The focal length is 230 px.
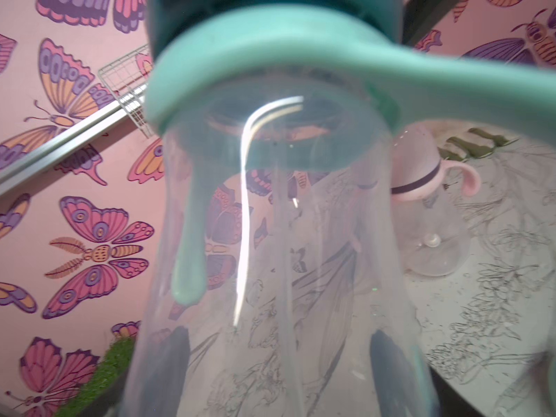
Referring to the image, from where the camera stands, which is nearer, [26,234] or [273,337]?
[273,337]

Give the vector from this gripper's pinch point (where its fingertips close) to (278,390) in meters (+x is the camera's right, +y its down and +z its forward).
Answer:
(-0.001, 0.146, 0.175)

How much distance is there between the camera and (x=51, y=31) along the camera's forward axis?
41.9 cm

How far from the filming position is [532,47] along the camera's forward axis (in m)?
0.473

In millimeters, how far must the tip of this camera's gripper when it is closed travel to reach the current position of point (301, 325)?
108

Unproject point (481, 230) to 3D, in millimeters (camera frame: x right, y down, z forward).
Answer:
(263, 27, 298)

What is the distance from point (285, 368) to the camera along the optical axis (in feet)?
0.911

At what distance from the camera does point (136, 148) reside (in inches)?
19.43

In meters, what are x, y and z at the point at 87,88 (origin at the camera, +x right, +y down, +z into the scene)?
(-0.364, -0.217, 0.450)

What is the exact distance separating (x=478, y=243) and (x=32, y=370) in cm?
79.1

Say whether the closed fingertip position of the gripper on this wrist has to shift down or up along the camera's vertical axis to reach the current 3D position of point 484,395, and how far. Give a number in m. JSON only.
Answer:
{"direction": "down", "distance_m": 0.095}

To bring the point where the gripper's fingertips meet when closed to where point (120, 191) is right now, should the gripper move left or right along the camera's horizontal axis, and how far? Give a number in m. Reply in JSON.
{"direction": "left", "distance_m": 0.329}

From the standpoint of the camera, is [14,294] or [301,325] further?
[14,294]

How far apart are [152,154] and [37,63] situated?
0.224 m

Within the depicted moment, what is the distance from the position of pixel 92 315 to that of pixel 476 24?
1032mm

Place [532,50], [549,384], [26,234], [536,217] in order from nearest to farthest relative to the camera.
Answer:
[549,384] → [536,217] → [26,234] → [532,50]

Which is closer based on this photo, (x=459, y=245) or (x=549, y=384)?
(x=549, y=384)

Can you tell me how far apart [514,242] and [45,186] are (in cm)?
72.4

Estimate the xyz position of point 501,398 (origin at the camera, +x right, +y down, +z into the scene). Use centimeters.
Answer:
(17.8, 14.1, 18.6)

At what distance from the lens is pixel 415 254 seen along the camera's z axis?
324 mm

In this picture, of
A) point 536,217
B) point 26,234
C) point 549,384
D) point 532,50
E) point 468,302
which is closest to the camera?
point 549,384

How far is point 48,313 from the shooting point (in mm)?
466

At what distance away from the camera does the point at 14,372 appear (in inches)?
17.96

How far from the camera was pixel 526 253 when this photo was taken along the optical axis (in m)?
0.250

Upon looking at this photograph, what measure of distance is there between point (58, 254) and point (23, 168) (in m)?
0.159

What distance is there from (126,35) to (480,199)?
2.237ft

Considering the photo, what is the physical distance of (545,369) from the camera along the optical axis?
184mm
